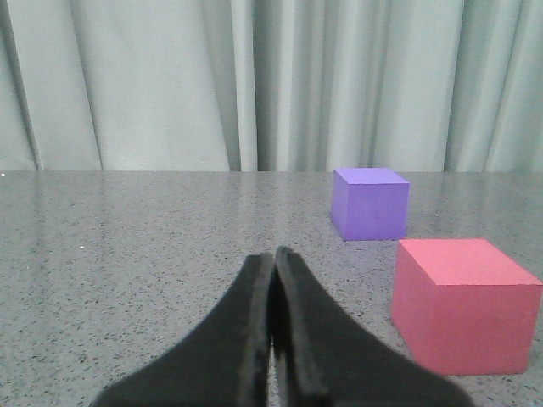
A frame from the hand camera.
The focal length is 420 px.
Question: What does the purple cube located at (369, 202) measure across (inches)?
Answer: Looks like 3.1 inches.

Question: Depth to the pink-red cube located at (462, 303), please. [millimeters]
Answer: Approximately 226 millimeters.

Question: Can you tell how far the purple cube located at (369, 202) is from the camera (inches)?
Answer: Looks like 16.0 inches.

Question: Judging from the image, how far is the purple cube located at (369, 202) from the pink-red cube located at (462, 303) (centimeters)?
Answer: It's about 18.6 centimeters.

